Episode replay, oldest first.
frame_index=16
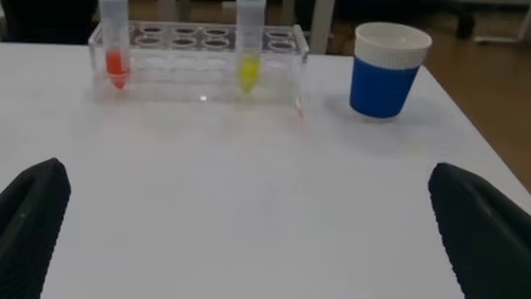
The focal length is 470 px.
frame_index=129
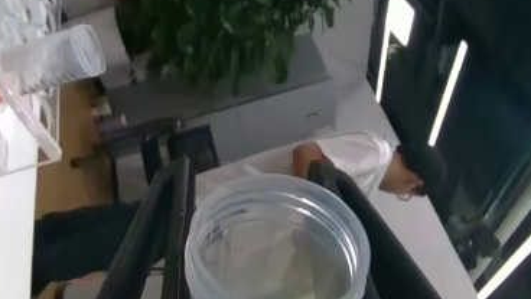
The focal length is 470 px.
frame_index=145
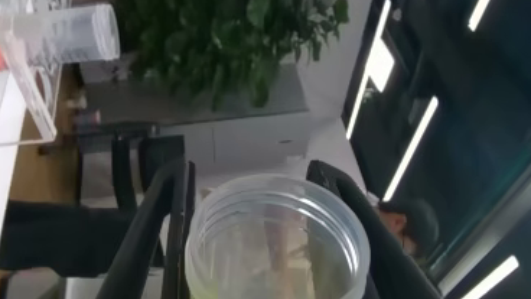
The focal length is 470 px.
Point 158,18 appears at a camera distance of 2.769 m.
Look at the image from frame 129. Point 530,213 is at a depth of 4.409 m.
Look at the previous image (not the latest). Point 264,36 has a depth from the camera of 3.029 m.
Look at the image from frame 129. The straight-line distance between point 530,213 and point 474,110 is 1.044 m.
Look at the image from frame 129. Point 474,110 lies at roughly 4.505 m from the camera.
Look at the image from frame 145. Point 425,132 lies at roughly 4.723 m from the camera.
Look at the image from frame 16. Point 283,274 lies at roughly 0.348 m from the camera.
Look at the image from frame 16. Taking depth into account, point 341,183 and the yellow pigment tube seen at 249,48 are 0.195 m apart.
